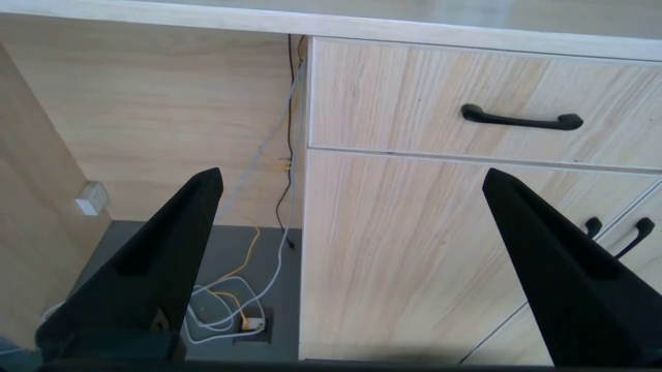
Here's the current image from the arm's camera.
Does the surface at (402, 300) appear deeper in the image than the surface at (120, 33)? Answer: no
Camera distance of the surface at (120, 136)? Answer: 1009 mm
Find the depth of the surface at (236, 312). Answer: 1084 mm
